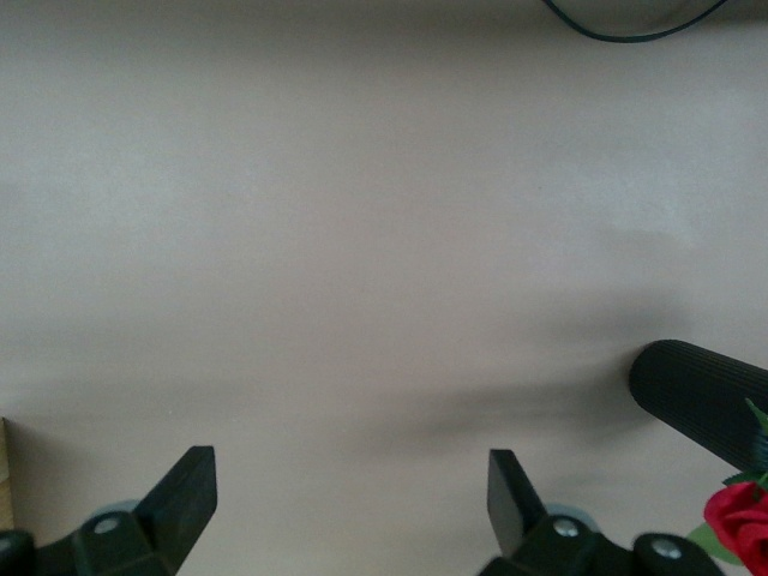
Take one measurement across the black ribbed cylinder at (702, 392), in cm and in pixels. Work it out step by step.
Real size ~ 9.0 cm
Opposite edges: (687, 436), (716, 353)
Size in pixels = sqrt((716 - 687)**2 + (436 - 353)**2) = 88 px
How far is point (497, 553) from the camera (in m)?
0.586
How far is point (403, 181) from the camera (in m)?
0.528
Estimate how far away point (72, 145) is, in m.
0.510
